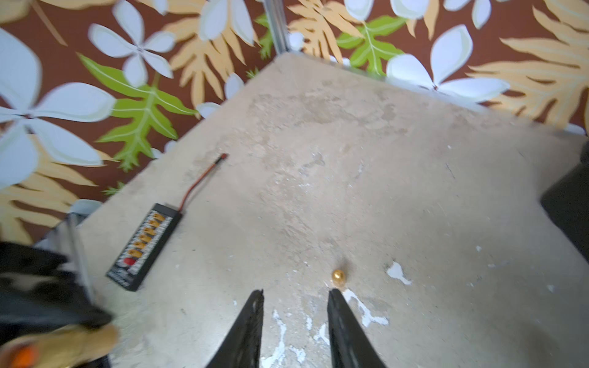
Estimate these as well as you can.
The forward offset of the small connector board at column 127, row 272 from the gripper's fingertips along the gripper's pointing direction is 196 mm.
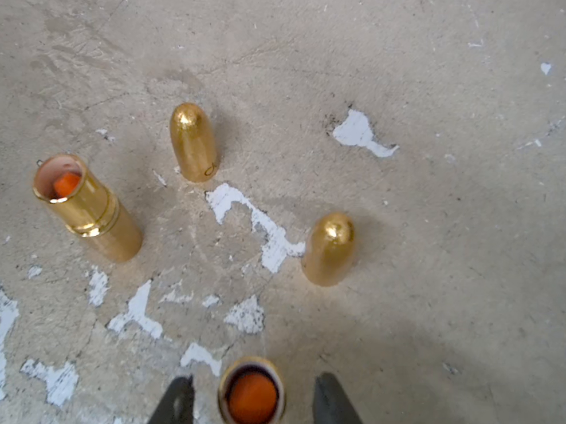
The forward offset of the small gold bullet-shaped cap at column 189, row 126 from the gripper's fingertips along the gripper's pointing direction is 83 mm.
